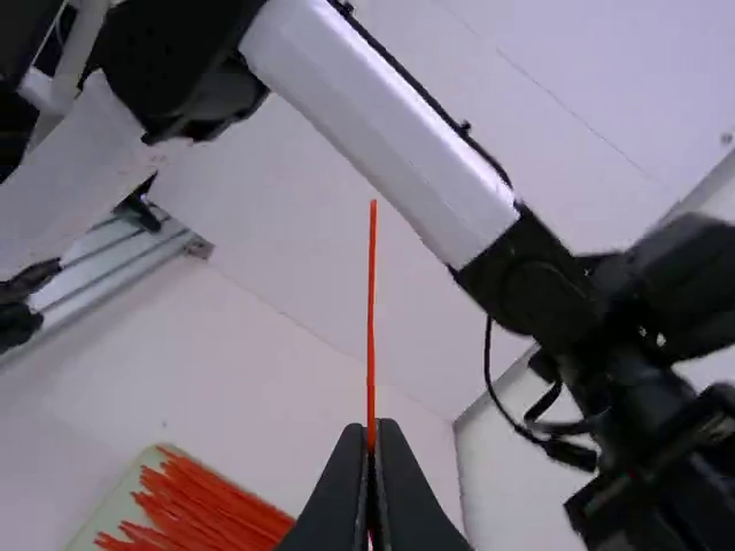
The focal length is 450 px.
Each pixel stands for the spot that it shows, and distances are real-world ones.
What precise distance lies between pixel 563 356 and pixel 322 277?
634 mm

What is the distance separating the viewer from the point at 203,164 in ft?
2.651

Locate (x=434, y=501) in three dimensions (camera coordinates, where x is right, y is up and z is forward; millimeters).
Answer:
(9, -31, 62)

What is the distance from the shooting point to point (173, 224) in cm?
83.0

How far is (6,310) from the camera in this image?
45.8cm

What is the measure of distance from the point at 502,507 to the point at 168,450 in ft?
1.733

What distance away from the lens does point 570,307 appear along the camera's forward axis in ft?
0.804

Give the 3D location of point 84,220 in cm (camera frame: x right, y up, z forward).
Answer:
(-20.8, 4.4, 32.7)

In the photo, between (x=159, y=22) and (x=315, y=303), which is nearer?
(x=159, y=22)

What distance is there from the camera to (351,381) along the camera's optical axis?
0.866 m

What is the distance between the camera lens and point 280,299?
2.920 ft

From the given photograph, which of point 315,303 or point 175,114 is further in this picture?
point 315,303

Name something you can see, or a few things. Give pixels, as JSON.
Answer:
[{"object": "strap", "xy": [370, 323]}]

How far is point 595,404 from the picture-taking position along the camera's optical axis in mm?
241

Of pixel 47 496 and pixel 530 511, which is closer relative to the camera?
pixel 47 496

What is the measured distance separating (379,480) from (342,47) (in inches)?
8.98

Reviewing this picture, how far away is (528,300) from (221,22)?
0.724 ft

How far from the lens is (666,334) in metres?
0.247
